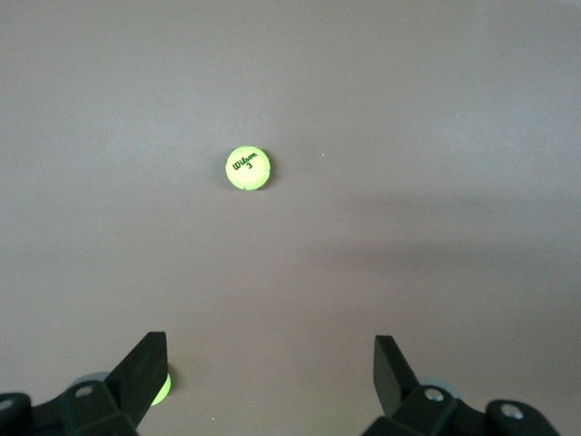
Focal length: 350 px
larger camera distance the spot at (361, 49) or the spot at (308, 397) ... The spot at (308, 397).
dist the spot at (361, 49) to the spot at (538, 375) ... 25.9 inches.
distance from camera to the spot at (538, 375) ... 25.2 inches.
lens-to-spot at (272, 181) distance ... 23.3 inches.
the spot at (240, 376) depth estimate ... 25.6 inches.
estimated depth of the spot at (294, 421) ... 26.1 inches.
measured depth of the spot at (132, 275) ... 24.5 inches.
